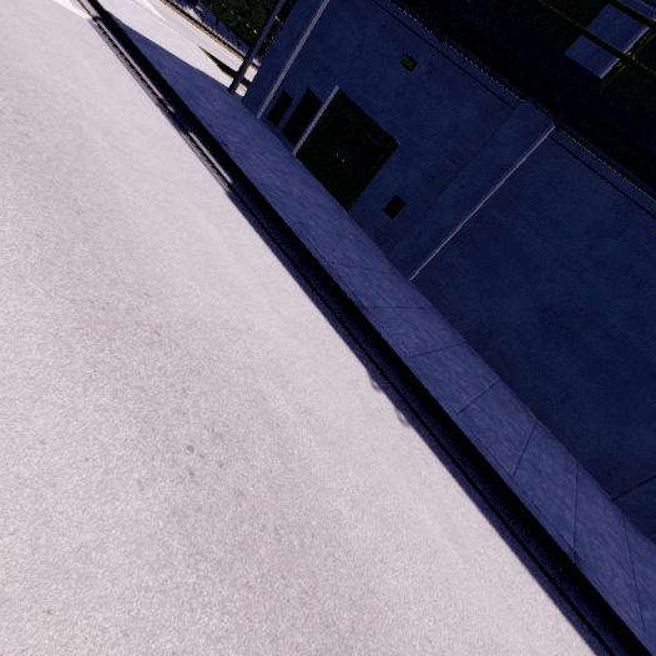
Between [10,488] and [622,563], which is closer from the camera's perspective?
[10,488]

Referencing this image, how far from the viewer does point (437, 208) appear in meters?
10.5

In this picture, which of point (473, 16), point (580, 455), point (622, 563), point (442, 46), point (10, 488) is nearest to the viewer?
point (10, 488)

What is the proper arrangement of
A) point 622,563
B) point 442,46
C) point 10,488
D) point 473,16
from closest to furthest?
point 10,488 → point 622,563 → point 473,16 → point 442,46

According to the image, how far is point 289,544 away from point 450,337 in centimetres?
751

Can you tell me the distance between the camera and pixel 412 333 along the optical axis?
806 centimetres

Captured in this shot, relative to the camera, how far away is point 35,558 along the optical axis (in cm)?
219

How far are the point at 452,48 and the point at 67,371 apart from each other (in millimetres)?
11719

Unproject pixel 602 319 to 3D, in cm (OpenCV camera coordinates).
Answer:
(619, -17, 877)

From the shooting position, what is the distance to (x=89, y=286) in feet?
12.7

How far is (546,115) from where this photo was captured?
906cm

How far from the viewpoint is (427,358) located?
757cm

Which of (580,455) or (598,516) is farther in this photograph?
(580,455)

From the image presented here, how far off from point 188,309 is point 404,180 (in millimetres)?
8589

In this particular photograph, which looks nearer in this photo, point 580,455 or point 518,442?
point 518,442

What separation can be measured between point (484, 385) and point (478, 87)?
293 inches

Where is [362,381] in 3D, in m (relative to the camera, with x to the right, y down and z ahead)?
(0.52, 0.80, 5.90)

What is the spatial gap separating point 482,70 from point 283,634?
11978mm

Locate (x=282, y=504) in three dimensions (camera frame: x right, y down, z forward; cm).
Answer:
(-39, 153, 343)

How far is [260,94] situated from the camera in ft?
44.9

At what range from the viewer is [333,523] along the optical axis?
3629 millimetres

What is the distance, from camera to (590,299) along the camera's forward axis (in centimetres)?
889

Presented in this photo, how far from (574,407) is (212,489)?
29.5 ft
